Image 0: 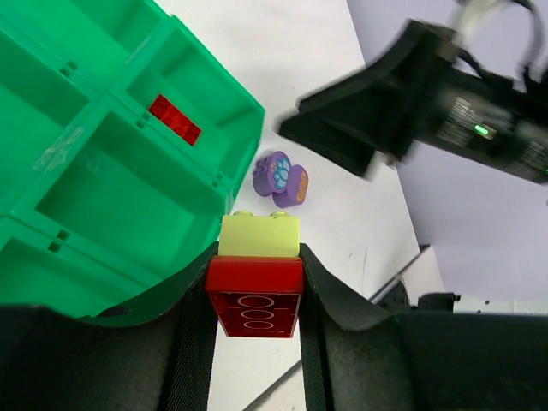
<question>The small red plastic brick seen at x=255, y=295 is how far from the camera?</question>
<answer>117 millimeters</answer>
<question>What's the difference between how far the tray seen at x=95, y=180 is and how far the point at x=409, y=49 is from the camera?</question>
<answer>134 millimeters</answer>
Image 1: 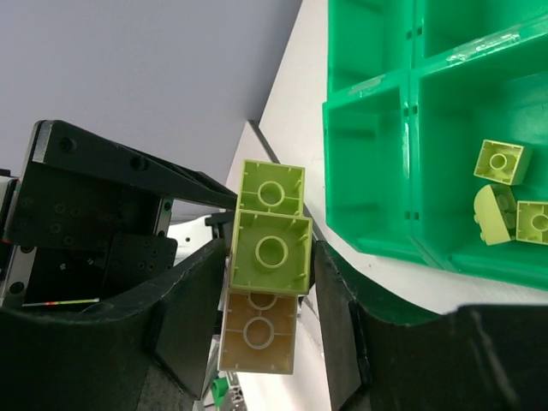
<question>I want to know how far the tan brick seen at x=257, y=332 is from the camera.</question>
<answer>144 millimeters</answer>
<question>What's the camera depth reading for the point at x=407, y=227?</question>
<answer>292 millimeters</answer>
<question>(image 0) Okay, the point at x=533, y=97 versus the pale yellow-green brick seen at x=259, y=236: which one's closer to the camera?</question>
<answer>The pale yellow-green brick seen at x=259, y=236</answer>
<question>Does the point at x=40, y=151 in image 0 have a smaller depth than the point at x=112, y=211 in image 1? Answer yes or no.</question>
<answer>No</answer>
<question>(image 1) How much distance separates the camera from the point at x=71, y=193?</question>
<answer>173 millimeters</answer>
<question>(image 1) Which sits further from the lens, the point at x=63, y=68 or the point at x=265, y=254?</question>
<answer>The point at x=63, y=68</answer>
